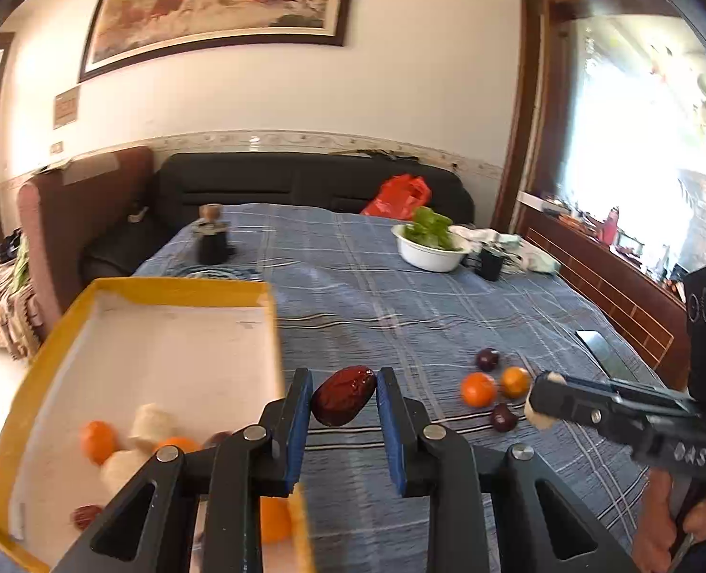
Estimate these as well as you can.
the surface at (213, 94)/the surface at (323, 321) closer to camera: the surface at (323, 321)
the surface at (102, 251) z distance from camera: 94.4 cm
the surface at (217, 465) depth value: 6.0 cm
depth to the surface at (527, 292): 51.1 cm
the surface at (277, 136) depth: 157.7 cm
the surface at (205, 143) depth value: 150.9 cm
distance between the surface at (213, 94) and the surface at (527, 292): 189.9 cm
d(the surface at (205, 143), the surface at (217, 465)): 194.0 cm
